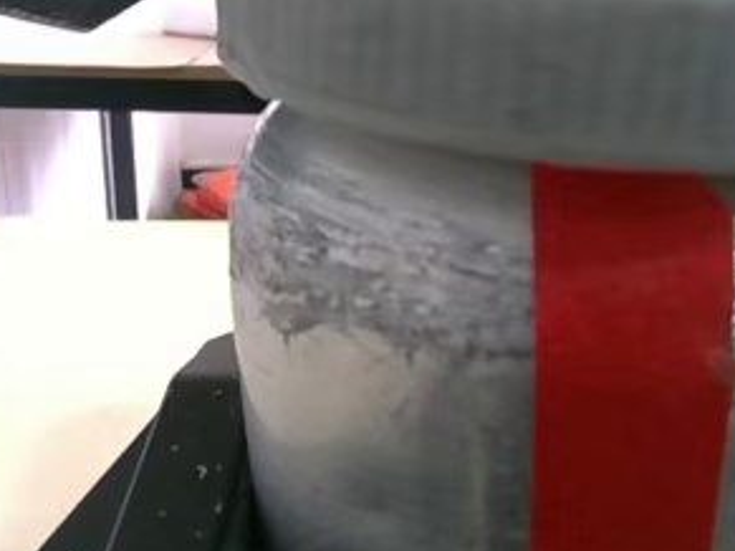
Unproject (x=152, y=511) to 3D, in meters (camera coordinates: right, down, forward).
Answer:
(-0.014, 0.015, 0.065)

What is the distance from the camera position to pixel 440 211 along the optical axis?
0.182 ft

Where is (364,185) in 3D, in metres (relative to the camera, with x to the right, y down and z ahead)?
(0.000, -0.005, 0.058)

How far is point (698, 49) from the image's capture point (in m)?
0.050

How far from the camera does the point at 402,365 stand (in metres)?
0.056

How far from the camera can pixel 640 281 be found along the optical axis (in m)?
0.053

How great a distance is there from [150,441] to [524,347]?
30mm

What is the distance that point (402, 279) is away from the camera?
5.6 centimetres

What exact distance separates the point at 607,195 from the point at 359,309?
0.050 feet

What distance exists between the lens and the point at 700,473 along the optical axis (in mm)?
54

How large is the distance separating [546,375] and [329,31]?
0.023 meters

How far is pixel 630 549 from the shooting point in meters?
0.056

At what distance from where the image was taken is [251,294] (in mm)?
63

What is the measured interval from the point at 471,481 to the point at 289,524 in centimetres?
1.4
